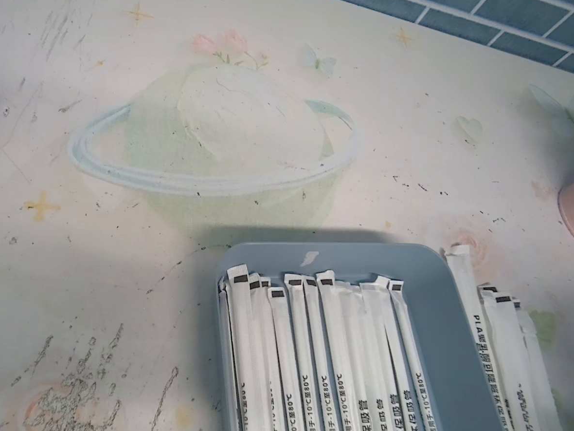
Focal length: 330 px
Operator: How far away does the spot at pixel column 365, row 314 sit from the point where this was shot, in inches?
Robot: Maybe 10.5 in.
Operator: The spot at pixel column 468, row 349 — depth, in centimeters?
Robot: Depth: 25.6 cm.
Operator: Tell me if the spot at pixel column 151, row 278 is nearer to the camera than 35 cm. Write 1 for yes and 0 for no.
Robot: 1
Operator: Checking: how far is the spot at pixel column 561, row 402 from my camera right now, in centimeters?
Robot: It's 32.3 cm away.
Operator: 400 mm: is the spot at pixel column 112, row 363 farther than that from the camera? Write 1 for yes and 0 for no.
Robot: 0
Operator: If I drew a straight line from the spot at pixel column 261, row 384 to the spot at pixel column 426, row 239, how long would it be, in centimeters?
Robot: About 21.2 cm, straight-line.
